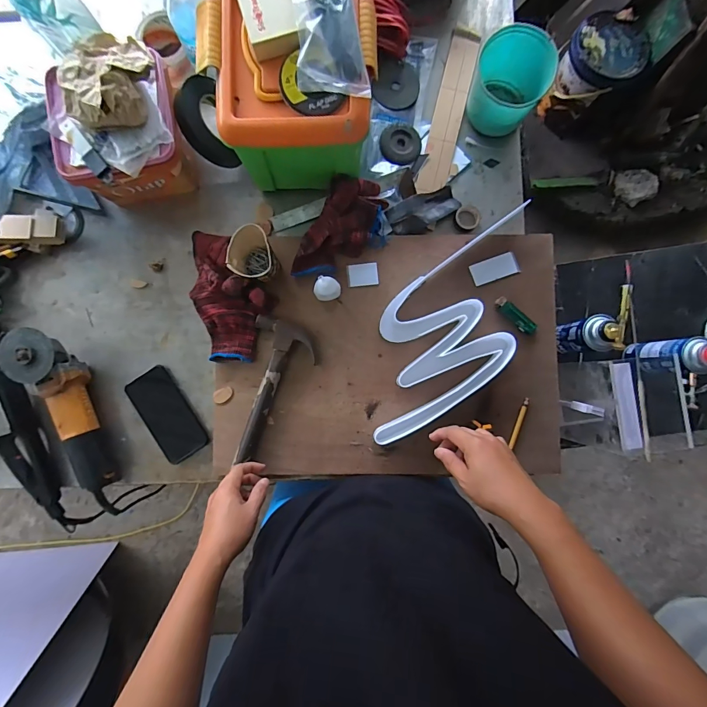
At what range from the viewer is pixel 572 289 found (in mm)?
870

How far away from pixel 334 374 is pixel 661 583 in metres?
1.52

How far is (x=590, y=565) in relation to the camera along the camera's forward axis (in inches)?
14.95

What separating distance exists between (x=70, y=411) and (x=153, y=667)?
42.4 cm

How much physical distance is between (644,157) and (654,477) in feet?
3.72

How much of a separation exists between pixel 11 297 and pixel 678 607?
80.13 inches

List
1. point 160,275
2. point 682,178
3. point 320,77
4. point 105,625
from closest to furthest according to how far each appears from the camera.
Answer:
point 320,77
point 160,275
point 105,625
point 682,178

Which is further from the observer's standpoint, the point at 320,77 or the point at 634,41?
the point at 634,41

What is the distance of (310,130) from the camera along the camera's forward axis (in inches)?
20.24

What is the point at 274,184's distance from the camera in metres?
0.67

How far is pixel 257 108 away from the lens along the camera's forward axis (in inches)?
21.05

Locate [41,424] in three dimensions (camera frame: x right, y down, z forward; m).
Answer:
(-0.544, 0.125, 0.669)

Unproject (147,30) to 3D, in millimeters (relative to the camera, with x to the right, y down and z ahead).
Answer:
(-368, -577, 684)

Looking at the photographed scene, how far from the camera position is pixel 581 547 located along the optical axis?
1.280 ft

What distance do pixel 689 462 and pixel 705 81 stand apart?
1.25 meters

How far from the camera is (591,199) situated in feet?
4.34

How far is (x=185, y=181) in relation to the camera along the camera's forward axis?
69.2 cm

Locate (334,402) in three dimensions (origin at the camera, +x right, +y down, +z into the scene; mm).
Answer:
(-32, 85, 666)

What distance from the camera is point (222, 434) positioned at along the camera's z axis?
0.67 m

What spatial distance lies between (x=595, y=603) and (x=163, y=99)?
33.82 inches

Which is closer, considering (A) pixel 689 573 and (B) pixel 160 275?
(B) pixel 160 275

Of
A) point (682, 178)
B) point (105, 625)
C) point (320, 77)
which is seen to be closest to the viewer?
point (320, 77)

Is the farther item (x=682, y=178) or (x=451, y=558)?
(x=682, y=178)
